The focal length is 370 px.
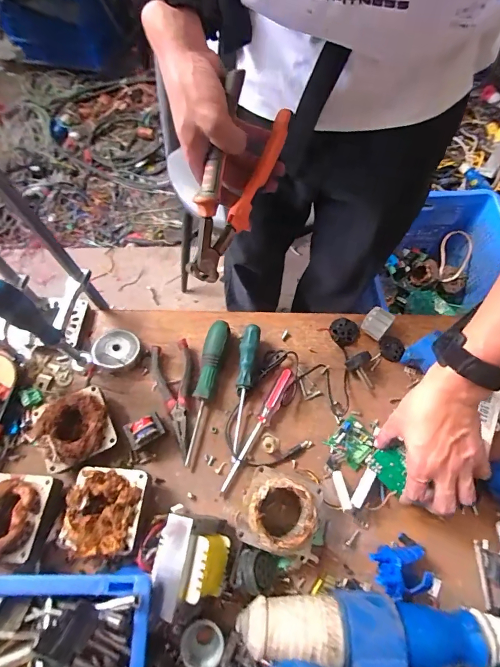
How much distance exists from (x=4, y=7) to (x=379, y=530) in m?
2.532

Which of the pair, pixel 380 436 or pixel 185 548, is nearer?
pixel 185 548

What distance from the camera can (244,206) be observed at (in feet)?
1.252

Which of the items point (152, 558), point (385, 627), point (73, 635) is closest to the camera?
point (73, 635)

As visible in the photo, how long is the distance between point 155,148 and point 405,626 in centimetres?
181.9

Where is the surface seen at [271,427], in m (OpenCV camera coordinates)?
(0.028, 0.122, 0.477)

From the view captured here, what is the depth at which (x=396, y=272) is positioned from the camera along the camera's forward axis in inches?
44.89

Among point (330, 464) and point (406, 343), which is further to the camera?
point (406, 343)

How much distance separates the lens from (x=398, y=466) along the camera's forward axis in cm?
43.1

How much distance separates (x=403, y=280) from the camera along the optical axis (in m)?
1.164

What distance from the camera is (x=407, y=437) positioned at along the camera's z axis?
367 mm

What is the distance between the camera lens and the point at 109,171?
5.246ft

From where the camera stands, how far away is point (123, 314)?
54.4 centimetres

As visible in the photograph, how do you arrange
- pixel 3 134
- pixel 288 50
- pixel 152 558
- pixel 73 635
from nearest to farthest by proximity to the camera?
pixel 73 635 < pixel 152 558 < pixel 288 50 < pixel 3 134

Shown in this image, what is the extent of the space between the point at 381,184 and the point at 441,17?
0.257 m

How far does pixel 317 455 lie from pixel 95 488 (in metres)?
0.261

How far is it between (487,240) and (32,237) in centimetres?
163.3

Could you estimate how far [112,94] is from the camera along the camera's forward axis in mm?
1771

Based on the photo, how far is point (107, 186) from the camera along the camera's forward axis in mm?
1556

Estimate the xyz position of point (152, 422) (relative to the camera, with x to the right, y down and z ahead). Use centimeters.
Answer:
(-11.8, 10.9, 44.5)

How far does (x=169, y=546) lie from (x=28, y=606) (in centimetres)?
13.1

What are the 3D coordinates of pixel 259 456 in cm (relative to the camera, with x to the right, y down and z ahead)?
(1.2, 15.5, 46.2)

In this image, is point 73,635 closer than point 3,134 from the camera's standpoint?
Yes
